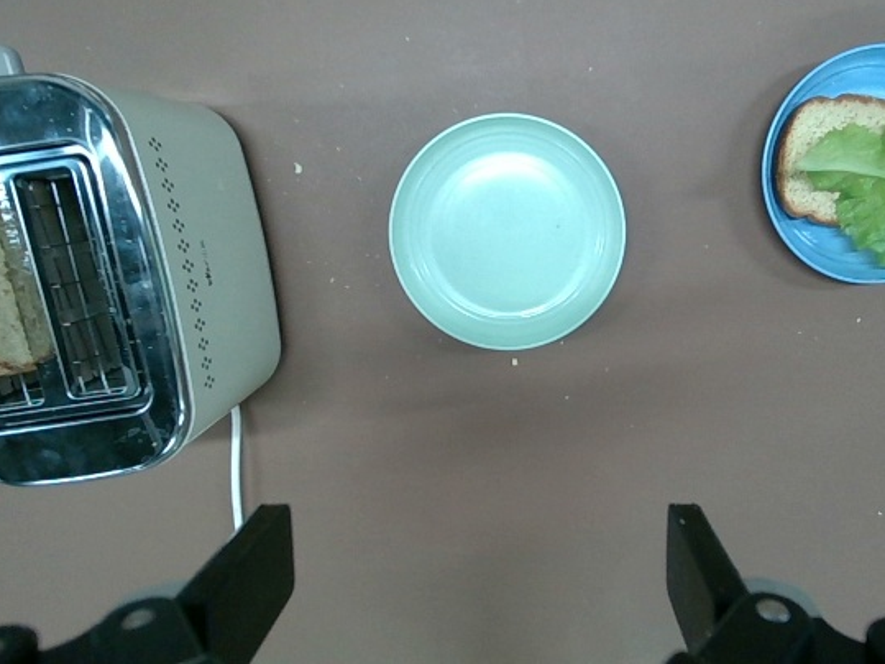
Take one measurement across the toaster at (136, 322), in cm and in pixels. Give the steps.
True size: about 24.0 cm
Endpoints: (136, 92), (136, 470)
Size in pixels = 470 - 92 = 378 px
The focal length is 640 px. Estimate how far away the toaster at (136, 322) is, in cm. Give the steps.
Depth = focal length * true size / size in pixels = 640 * 24.0 / 378 = 40.6 cm
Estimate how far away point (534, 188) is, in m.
0.544
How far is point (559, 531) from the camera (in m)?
0.602
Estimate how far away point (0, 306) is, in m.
0.364
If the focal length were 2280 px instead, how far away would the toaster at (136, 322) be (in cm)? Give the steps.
Depth = focal length * true size / size in pixels = 2280 * 24.0 / 378 = 144.8 cm
